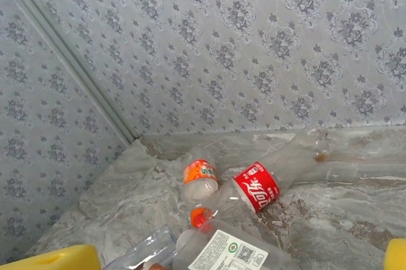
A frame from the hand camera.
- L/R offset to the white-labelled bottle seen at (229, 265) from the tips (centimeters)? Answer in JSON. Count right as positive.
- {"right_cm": -1.0}
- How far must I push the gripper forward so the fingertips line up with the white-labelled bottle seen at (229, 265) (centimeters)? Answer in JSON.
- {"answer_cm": 17.0}
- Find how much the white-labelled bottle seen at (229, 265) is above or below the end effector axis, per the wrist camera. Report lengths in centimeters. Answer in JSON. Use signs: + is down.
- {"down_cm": 19.0}
